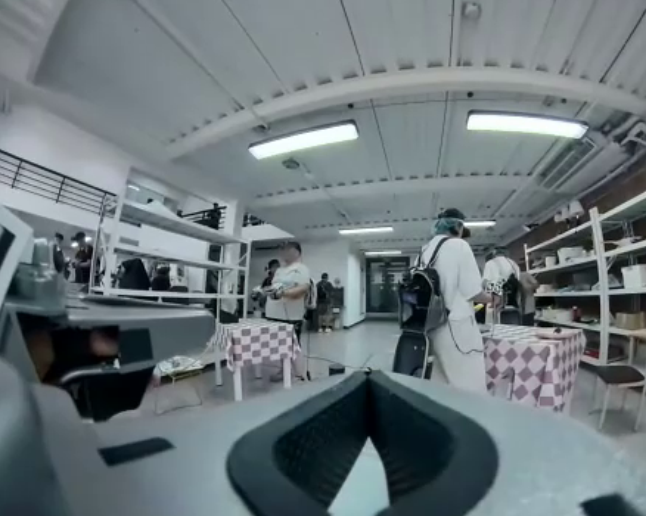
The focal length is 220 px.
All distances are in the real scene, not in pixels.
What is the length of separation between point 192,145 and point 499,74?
3261 mm

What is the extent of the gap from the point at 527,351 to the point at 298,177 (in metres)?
3.665

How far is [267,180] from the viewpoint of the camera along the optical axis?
12.319ft

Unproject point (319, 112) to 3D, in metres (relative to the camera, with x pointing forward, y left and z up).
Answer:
(2.168, 0.087, 1.543)

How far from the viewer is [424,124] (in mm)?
2115

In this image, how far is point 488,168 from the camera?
8.670ft

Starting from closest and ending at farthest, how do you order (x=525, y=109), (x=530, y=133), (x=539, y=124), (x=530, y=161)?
(x=539, y=124), (x=525, y=109), (x=530, y=133), (x=530, y=161)

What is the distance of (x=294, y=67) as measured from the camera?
1.623 m

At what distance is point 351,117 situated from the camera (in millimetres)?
2190

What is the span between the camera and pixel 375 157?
9.413 ft

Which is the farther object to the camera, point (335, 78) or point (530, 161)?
point (530, 161)

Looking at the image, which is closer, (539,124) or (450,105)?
(539,124)

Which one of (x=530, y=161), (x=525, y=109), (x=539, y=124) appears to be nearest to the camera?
(x=539, y=124)

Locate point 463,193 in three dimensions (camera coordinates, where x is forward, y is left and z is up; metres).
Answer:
(3.420, -2.492, 1.197)

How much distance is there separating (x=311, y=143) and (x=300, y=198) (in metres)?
1.988

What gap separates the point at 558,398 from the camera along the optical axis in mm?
616

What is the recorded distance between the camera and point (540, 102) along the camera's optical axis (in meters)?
1.283

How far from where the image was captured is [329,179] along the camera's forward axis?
3.633 meters

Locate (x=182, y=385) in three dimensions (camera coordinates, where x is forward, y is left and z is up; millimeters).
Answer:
(2113, 1589, -1351)

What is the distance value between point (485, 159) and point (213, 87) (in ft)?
11.221

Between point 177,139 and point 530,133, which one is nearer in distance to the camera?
point 530,133

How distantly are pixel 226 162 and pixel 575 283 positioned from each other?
17.652 feet

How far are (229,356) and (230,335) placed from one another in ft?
0.551
